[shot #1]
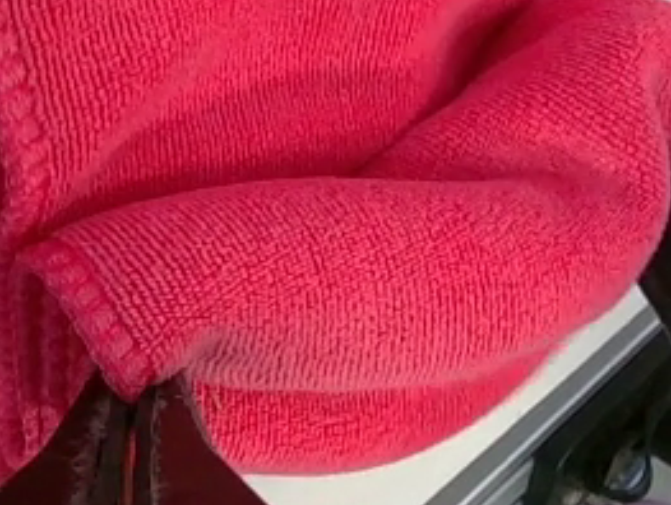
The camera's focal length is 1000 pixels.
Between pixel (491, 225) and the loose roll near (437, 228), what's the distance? 10mm.
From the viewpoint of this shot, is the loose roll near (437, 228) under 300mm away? Yes.
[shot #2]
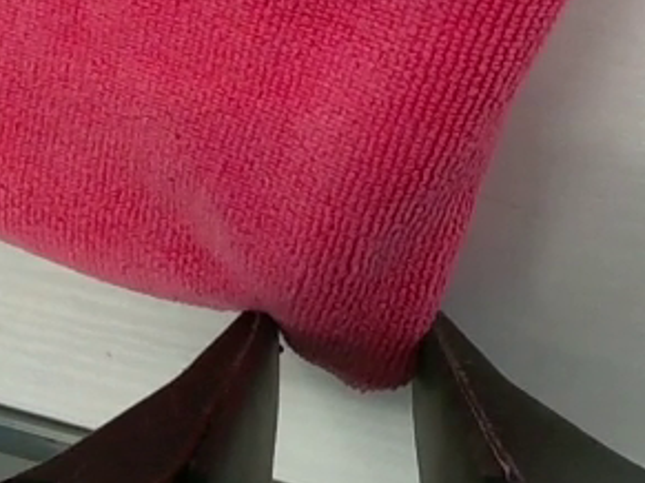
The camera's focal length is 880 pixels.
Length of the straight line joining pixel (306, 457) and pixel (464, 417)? 84mm.
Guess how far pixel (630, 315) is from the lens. 139mm.
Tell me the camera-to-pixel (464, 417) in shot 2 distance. 96mm.
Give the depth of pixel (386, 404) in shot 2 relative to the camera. 162mm.
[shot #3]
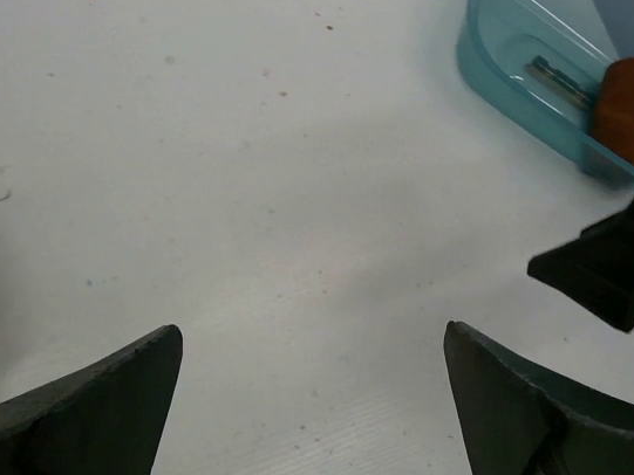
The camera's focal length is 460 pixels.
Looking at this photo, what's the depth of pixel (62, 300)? 347mm.
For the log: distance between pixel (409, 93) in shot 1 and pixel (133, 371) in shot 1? 81mm.
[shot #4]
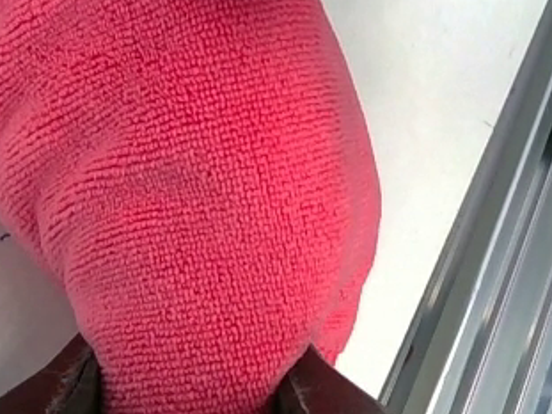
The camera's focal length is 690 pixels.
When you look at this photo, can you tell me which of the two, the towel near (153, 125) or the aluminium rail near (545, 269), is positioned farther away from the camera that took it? The aluminium rail.
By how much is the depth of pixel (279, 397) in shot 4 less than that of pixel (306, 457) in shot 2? 64mm.
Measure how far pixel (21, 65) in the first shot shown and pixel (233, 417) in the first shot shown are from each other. 63mm.
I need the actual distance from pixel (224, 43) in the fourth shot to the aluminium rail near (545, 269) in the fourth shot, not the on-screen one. 222mm.
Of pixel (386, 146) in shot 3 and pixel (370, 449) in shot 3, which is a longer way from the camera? Pixel (386, 146) in shot 3.
